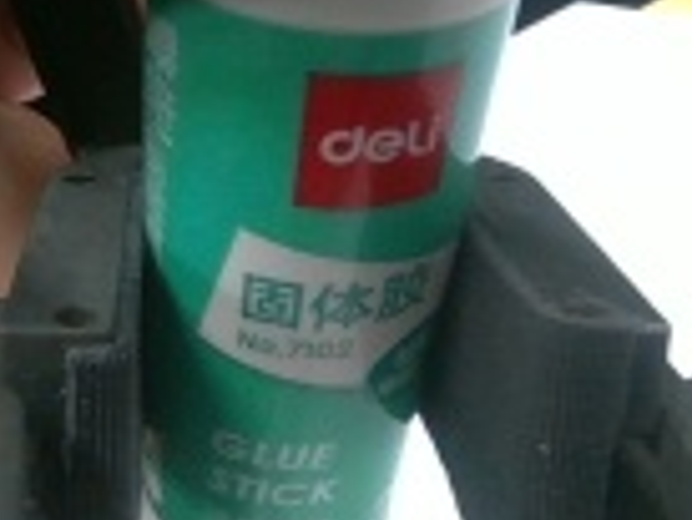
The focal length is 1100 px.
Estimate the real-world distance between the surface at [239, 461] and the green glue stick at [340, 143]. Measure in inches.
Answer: 1.2
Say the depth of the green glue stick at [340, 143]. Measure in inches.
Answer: 2.8
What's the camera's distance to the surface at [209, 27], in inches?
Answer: 2.6
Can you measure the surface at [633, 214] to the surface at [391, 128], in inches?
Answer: 14.8
